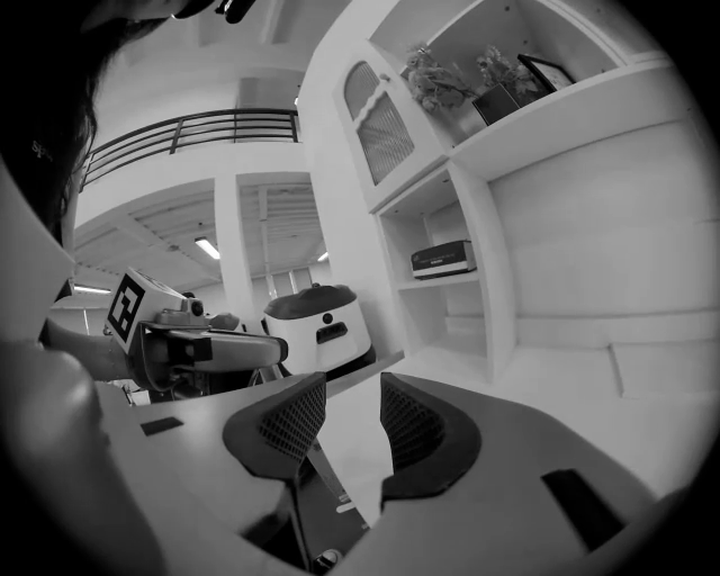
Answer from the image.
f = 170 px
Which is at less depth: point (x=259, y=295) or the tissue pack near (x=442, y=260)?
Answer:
tissue pack near (x=442, y=260)
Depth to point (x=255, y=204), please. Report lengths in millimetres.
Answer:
2199
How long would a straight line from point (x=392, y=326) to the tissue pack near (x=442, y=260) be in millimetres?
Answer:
688
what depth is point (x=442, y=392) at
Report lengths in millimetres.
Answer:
77
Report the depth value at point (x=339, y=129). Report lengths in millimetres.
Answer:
1025
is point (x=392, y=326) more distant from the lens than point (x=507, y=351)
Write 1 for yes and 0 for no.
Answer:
1
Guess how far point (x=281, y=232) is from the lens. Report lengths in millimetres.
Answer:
3444
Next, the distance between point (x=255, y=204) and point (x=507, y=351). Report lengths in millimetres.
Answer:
3044
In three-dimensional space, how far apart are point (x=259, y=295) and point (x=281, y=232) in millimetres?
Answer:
2997
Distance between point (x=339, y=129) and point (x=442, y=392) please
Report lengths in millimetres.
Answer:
1583
